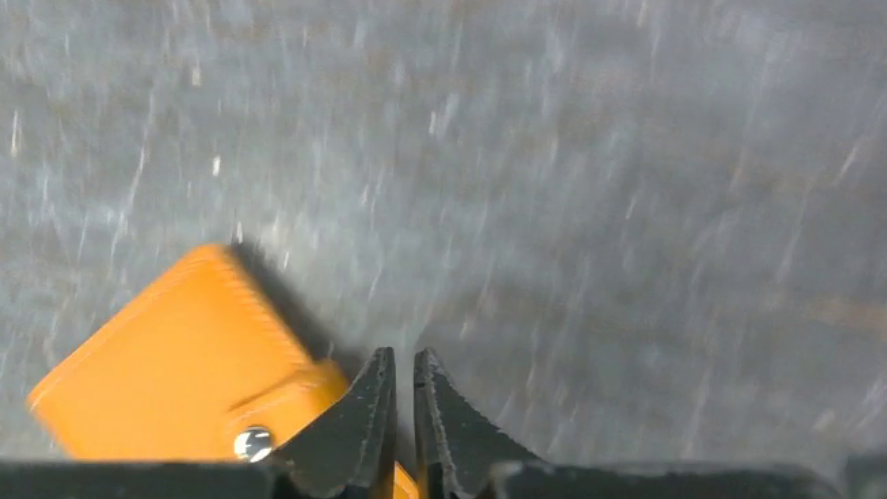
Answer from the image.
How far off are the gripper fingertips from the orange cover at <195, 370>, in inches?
2.4 in
